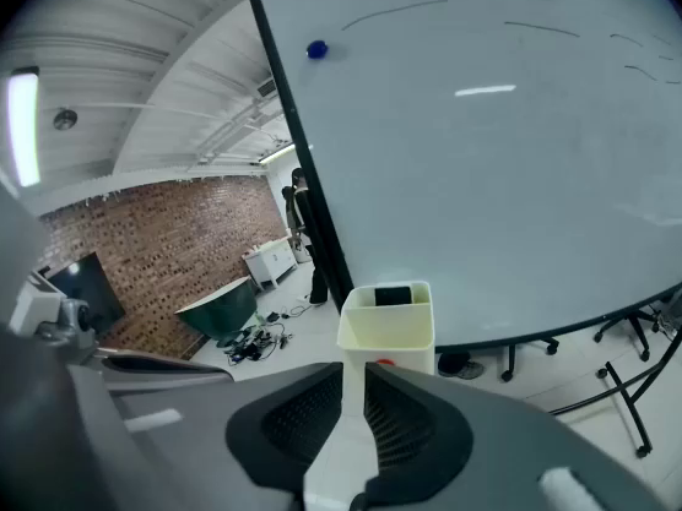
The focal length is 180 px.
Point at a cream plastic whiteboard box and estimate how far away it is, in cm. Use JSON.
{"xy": [385, 330], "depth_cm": 24.4}
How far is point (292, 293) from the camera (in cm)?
276.9
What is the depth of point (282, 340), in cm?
177.6
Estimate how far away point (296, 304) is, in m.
2.436
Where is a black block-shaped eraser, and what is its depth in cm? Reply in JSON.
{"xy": [394, 293], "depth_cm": 26.3}
